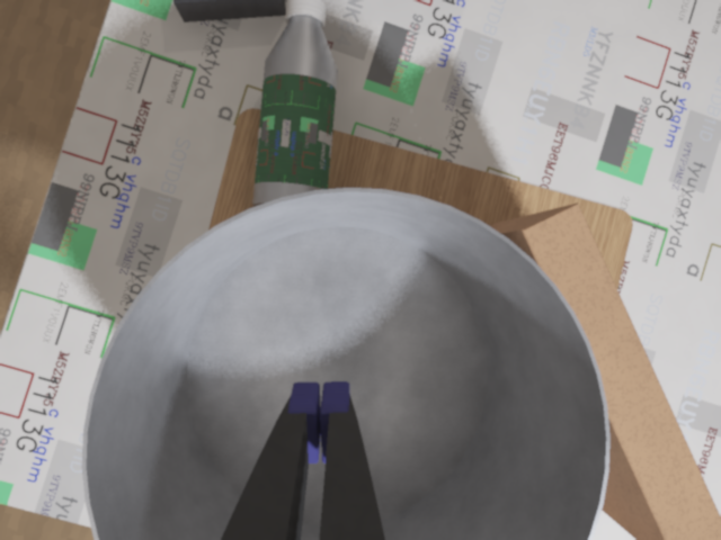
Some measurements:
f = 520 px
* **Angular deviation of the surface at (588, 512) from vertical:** 1°
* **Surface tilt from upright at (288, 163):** 87°
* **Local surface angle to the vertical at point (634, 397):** 90°
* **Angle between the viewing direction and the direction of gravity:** 5°
